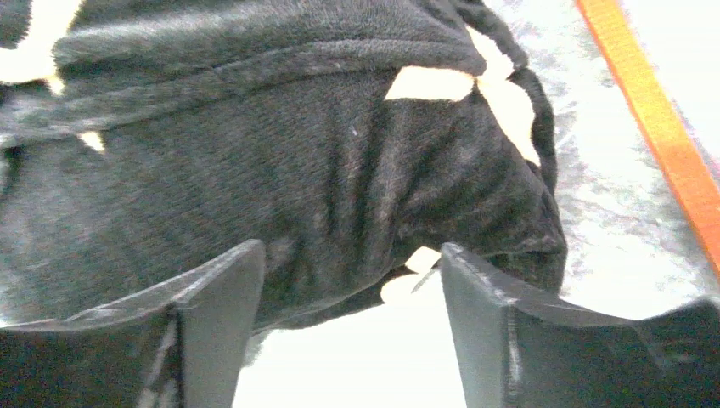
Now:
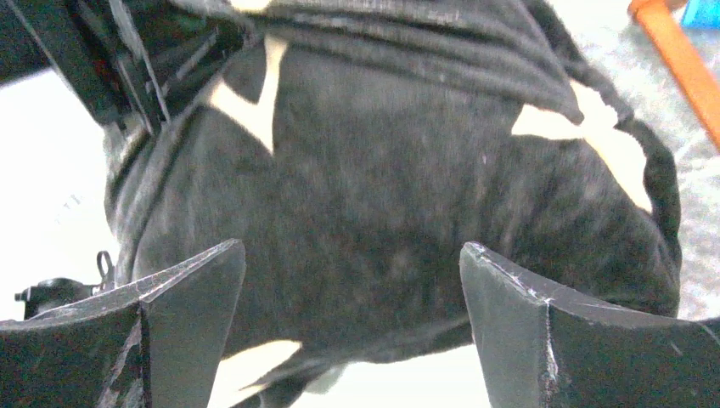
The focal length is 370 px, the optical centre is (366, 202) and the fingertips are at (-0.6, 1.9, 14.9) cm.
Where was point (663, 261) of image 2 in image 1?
[547, 213]
